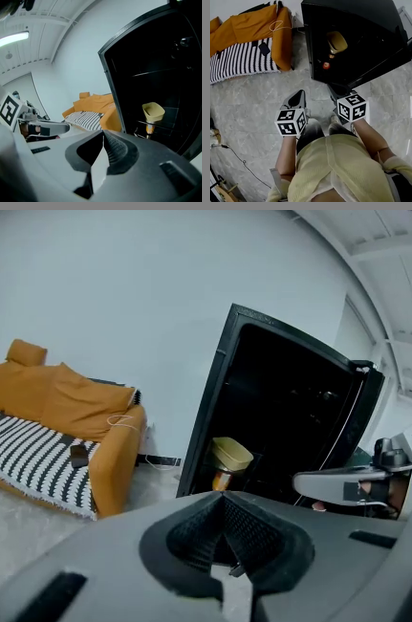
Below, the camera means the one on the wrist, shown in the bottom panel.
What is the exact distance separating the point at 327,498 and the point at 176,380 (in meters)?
0.961

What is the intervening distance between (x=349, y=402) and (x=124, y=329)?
1.119 m

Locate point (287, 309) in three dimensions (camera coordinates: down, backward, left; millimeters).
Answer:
(-814, -843, -588)

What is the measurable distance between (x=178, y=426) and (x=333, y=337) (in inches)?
68.53

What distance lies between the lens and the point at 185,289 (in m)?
0.724

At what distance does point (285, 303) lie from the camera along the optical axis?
82.2cm

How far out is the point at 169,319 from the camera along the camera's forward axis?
78.7 cm

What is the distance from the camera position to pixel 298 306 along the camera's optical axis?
0.848 metres

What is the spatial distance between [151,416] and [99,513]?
2.278 feet

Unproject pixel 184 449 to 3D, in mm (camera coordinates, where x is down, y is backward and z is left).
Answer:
(279, -1186, 186)

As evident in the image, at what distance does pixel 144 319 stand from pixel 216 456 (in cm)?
88.0

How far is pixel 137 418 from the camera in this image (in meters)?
0.821

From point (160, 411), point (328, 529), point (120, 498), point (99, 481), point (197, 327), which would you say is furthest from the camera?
point (160, 411)

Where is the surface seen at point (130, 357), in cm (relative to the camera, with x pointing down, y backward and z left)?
(-37.0, -84.4, 48.3)

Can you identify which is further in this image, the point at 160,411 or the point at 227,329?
the point at 160,411

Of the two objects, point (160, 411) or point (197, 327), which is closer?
point (197, 327)

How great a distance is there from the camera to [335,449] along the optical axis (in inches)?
11.00

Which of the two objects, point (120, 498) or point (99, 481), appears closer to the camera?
point (99, 481)

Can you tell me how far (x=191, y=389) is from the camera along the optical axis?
989mm

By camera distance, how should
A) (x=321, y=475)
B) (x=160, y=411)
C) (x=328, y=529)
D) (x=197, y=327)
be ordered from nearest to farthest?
1. (x=328, y=529)
2. (x=321, y=475)
3. (x=197, y=327)
4. (x=160, y=411)

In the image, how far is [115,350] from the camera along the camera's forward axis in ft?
2.648

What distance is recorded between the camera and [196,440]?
0.345 meters

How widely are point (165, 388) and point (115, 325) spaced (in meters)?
0.524
